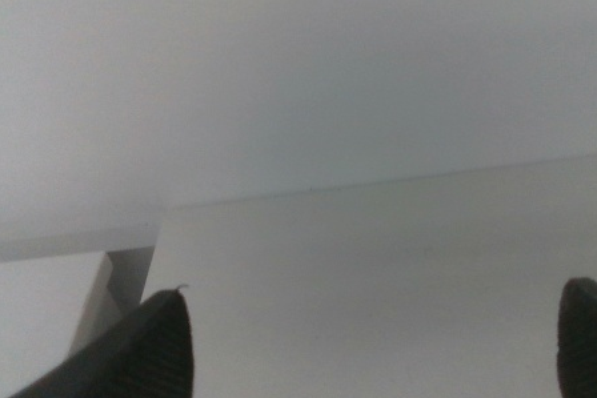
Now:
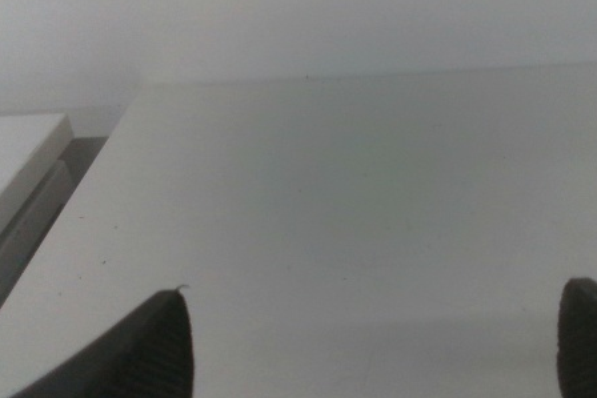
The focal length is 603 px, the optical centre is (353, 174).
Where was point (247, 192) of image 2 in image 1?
[274, 337]
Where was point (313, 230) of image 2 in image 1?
[334, 381]
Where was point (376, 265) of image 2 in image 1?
out of view
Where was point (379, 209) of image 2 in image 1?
[386, 352]
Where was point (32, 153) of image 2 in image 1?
[87, 300]
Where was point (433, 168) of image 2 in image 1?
[429, 299]
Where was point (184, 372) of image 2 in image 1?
on the gripper
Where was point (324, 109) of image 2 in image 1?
[331, 229]
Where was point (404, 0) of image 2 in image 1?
[393, 124]
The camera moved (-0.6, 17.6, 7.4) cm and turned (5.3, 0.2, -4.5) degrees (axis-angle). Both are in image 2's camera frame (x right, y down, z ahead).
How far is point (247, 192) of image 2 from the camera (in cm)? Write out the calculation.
Match in image 1: (274, 337)
Lens distortion: small
With the camera's turn undone = (274, 337) rotated by (-5.3, -0.2, 4.5) degrees = (254, 392)
Parallax in y = 392 - 192 = 200 px
Pixels from centre = 392 - 174 = 218 px
Depth = (focal length · move down - pixels from centre · move ahead) / parallax = (603 · 17.6 - 218 · 7.4) / 200 = (10612.8 - 1613.2) / 200 = 8999.6 / 200 = 45.0 cm
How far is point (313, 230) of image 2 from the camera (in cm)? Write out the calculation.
Match in image 1: (334, 381)
Lens distortion: small
With the camera's turn undone = (334, 381) rotated by (-5.3, -0.2, 4.5) degrees = (312, 443)
Parallax in y = 443 - 230 = 213 px
Pixels from centre = 443 - 174 = 269 px
Depth = (focal length · move down - pixels from centre · move ahead) / parallax = (603 · 17.6 - 269 · 7.4) / 213 = (10612.8 - 1990.6) / 213 = 8622.2 / 213 = 40.5 cm
